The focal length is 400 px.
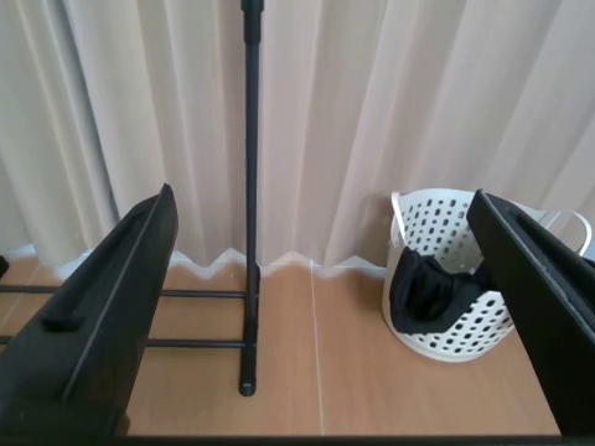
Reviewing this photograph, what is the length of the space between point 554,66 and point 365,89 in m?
0.413

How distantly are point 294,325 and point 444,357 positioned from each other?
15.85 inches

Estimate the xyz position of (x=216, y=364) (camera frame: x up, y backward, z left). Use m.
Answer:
(-0.358, -1.016, 0.205)

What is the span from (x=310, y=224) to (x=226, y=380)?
19.18 inches

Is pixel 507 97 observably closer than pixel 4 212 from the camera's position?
Yes

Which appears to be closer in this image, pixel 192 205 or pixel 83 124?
pixel 83 124

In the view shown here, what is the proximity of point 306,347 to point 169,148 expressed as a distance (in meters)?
0.625

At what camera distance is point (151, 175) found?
1040 mm

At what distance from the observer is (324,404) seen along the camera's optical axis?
0.963 metres

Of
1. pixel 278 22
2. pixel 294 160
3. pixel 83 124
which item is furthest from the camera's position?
pixel 294 160

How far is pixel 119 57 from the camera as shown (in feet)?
2.725

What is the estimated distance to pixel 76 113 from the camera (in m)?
0.871

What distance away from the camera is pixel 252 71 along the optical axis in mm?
643

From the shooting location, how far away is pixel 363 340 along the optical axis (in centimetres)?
110.9

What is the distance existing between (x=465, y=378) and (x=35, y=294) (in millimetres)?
1200

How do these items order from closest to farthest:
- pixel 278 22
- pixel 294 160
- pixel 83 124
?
pixel 278 22 → pixel 83 124 → pixel 294 160

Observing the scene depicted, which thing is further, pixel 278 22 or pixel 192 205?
pixel 192 205

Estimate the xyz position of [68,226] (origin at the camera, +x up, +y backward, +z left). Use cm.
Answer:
(-0.8, -113.9, 65.2)

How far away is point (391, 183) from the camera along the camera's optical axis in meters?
1.097

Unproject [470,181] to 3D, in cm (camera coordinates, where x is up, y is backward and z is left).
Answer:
(11.4, -110.4, -47.4)

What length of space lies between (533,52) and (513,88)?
8.2 cm

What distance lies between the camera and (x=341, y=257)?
127.2cm

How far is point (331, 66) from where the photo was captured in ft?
2.925
